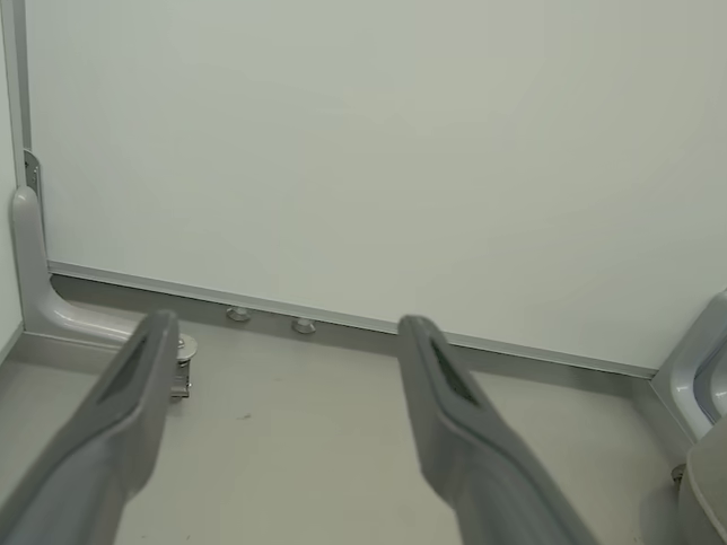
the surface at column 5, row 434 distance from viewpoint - 50.5 centimetres
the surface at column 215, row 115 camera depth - 57.7 centimetres
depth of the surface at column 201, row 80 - 55.6 centimetres
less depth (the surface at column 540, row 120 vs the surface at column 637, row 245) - The surface at column 540, row 120
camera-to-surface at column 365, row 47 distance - 56.5 centimetres
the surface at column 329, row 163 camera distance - 62.4 centimetres
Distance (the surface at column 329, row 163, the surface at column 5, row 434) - 45.0 centimetres
